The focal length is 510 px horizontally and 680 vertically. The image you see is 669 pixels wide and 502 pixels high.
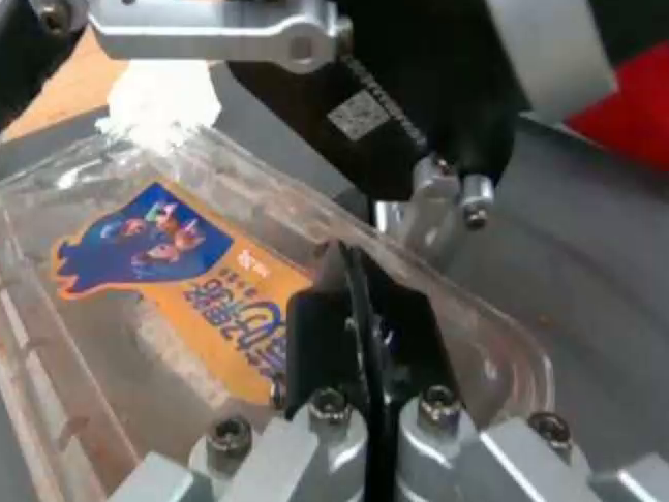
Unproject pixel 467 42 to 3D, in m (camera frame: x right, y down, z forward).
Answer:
(0.023, -0.027, 0.091)

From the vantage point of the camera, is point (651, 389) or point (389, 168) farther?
point (651, 389)

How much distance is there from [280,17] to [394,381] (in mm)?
57

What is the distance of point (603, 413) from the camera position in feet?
0.49

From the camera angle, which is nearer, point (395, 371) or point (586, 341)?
point (395, 371)

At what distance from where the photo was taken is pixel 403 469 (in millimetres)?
95

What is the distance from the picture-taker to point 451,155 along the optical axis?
0.11 metres

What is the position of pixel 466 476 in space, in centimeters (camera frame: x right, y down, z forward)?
(2.3, 3.0, 8.8)

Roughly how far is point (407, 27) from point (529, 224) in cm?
14.6

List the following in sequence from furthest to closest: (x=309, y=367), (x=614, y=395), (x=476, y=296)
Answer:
1. (x=476, y=296)
2. (x=614, y=395)
3. (x=309, y=367)

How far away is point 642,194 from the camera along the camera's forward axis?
226mm

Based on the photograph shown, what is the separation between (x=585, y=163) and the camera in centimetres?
24.7

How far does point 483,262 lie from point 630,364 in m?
0.06

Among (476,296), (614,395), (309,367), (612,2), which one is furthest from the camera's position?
(476,296)

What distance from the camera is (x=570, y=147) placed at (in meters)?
0.26

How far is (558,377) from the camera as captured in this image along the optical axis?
161mm

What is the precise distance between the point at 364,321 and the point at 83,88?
387 mm

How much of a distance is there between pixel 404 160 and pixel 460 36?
0.103 feet

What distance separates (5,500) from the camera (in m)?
0.14

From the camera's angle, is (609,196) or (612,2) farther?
(609,196)

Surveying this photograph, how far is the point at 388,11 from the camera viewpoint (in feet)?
0.30

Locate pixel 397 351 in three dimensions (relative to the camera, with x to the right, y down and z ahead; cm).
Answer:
(1.4, 1.7, 11.2)

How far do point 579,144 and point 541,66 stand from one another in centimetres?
19.7
